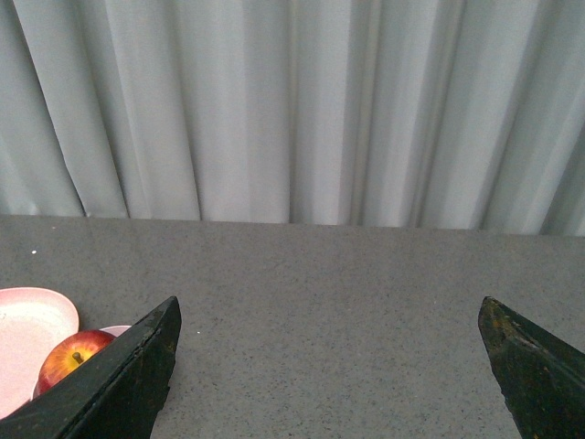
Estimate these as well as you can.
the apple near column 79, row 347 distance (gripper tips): 0.321 m
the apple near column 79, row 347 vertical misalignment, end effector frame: down 0.194 m
